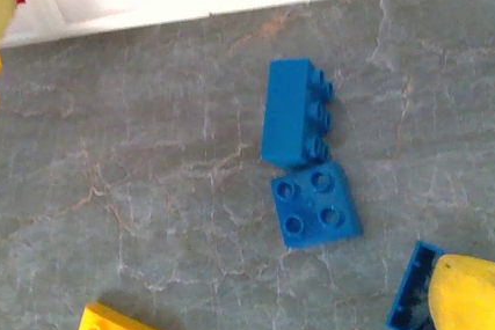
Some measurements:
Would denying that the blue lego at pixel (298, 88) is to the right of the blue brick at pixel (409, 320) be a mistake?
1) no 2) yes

1

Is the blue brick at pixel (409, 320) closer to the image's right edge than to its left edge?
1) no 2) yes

2

